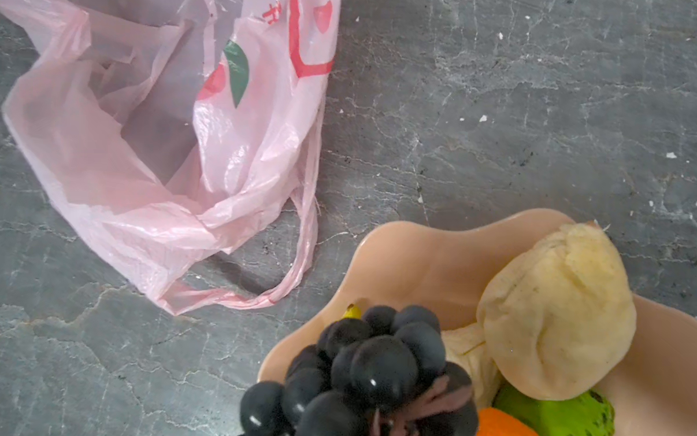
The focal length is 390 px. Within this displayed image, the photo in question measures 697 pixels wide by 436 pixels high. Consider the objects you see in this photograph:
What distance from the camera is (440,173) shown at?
0.294 m

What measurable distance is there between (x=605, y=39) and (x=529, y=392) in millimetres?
271

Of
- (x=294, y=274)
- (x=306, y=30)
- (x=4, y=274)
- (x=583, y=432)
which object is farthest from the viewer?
(x=4, y=274)

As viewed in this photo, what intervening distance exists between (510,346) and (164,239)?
0.586ft

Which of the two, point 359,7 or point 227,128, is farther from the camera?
point 359,7

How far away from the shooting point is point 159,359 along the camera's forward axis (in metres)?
0.291

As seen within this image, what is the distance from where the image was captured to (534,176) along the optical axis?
0.926ft

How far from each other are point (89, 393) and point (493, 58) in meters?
0.387

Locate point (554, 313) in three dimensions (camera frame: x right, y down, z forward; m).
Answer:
(0.090, 0.039, 0.161)

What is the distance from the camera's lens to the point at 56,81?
251 millimetres

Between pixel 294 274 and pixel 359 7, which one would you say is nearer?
pixel 294 274

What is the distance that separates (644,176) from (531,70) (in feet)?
0.369

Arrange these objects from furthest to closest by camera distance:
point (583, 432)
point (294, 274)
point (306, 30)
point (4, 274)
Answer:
point (4, 274) → point (294, 274) → point (306, 30) → point (583, 432)

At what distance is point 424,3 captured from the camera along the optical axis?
33.2 centimetres

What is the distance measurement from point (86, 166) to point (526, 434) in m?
0.259

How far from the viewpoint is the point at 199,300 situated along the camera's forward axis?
25.6 cm

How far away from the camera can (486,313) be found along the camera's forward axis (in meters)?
0.197

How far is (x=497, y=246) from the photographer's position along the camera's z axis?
22.5 centimetres

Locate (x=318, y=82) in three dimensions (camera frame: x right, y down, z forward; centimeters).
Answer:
(-1.6, -7.0, 22.3)

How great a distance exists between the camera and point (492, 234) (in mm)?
224

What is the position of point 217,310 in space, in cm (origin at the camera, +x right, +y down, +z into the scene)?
(-9.6, 6.5, 29.4)

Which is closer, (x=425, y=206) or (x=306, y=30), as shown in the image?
(x=306, y=30)

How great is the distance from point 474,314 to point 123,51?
358mm
